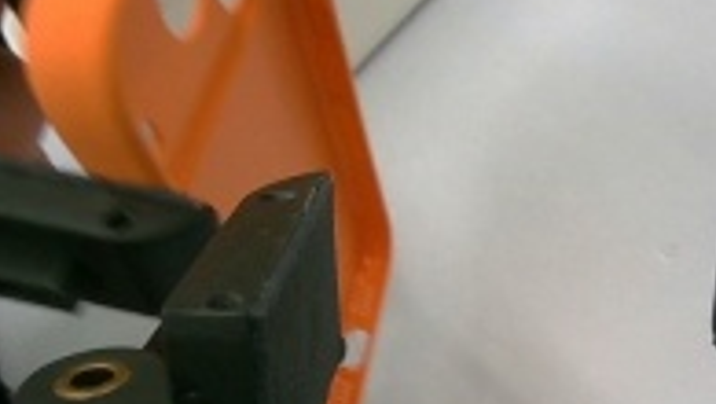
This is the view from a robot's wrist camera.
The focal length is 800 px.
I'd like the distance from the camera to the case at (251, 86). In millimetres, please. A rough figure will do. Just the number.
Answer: 162
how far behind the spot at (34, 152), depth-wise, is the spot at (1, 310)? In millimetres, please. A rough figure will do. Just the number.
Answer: 240
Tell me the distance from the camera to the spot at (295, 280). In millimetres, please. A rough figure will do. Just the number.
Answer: 84
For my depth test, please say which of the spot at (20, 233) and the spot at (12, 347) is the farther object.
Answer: spot at (12, 347)
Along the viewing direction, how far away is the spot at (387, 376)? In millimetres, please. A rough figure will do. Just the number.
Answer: 284
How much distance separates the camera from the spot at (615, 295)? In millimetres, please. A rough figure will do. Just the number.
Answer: 247
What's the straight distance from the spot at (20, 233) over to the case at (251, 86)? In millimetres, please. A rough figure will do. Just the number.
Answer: 62
